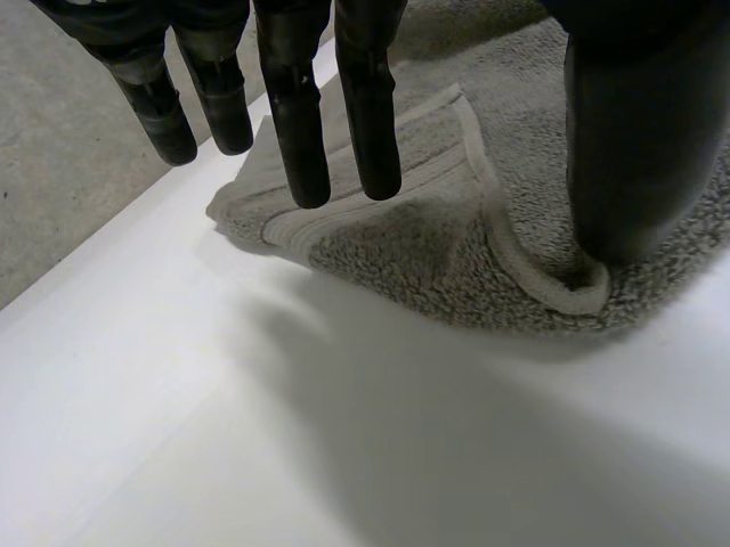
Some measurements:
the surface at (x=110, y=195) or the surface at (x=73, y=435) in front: The surface at (x=73, y=435).
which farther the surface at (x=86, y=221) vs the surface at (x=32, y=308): The surface at (x=86, y=221).
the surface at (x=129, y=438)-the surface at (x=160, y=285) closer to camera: The surface at (x=129, y=438).
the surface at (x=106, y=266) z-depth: 49.2 cm.
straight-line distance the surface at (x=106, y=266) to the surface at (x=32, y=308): 10.5 cm.
